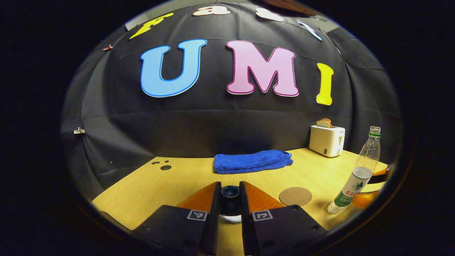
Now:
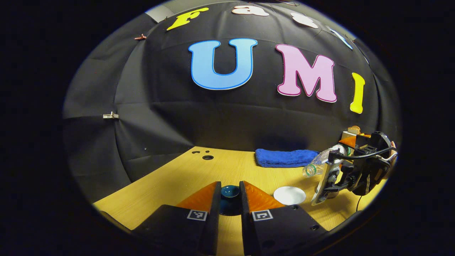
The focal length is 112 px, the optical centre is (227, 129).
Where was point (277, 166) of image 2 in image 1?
[237, 171]
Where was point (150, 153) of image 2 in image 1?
[116, 166]
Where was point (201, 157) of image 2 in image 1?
[159, 168]
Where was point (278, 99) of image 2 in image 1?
[229, 99]
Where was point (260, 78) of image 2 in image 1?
[208, 79]
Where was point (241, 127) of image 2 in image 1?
[193, 133]
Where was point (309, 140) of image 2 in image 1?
[273, 140]
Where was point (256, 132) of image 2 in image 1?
[210, 137]
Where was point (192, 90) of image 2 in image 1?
[143, 99]
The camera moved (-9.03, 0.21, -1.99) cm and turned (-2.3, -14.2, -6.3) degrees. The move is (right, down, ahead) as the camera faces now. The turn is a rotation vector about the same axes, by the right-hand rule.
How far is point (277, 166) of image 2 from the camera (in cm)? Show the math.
In image 1: (237, 171)
Lens distortion: too large to triangulate
Depth by eye ~ 40.2 cm
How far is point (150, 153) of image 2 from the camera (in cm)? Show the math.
In image 1: (116, 166)
Lens distortion: too large to triangulate
Depth by eye ~ 56.7 cm
